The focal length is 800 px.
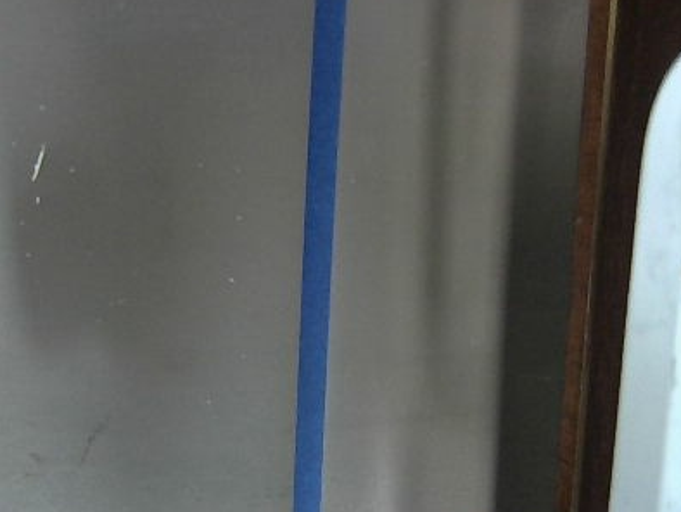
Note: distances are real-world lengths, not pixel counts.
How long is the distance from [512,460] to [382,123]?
13.8 centimetres

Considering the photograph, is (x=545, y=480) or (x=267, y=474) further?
(x=545, y=480)

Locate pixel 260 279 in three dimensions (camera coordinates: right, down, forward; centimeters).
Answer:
(-2.6, 0.8, 26.0)

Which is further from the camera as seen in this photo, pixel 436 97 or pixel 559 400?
pixel 559 400

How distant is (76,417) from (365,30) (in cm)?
15.2

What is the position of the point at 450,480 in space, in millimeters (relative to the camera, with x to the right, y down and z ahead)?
(41, 83, 296)

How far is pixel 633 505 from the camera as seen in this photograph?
0.14m

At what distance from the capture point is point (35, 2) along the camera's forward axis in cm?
22.6

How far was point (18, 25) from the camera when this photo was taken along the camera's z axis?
0.23 m

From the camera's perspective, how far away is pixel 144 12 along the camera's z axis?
23.5 cm

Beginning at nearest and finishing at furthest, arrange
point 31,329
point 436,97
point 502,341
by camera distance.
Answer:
point 31,329 < point 436,97 < point 502,341

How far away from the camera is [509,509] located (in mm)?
307

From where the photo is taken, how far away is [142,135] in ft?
0.79

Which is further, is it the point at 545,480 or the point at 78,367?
the point at 545,480

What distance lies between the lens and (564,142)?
0.28m

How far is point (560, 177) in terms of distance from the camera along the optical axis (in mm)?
288

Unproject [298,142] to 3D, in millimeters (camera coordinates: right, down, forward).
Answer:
(-13, -36, 256)

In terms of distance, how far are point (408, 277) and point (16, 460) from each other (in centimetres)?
14.0

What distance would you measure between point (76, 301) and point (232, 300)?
4.8cm

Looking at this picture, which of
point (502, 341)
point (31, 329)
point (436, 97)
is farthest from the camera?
point (502, 341)

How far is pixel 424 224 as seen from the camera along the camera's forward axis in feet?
0.90

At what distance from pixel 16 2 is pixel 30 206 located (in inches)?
2.24

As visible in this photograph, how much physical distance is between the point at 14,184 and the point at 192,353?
7.4 cm
